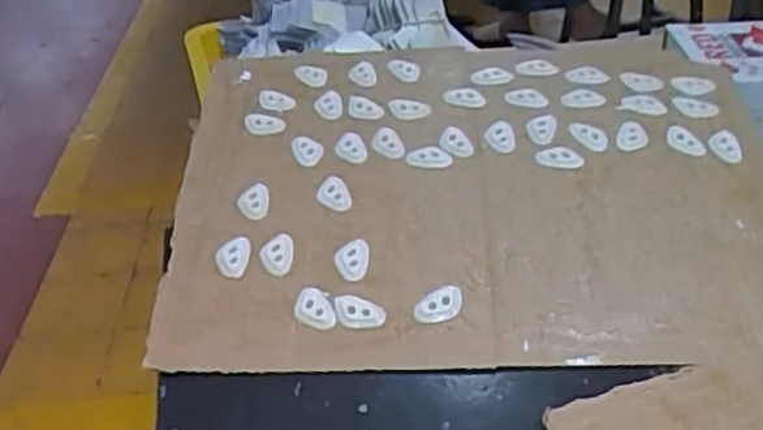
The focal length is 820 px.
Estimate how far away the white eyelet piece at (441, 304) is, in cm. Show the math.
Endpoints: (413, 314), (462, 297)
Actual size ≈ 2.5 cm
Size in pixels = √((462 − 413)² + (314 − 297)²) = 52 px
Depth = focal length × actual size / size in pixels = 820 × 2.5 / 52 = 39.4 cm
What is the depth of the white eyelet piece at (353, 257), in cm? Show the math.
Endpoints: (356, 239), (356, 281)
Actual size ≈ 2.1 cm
Size in pixels = 281 − 239 = 42 px
Depth = focal length × actual size / size in pixels = 820 × 2.1 / 42 = 41.0 cm
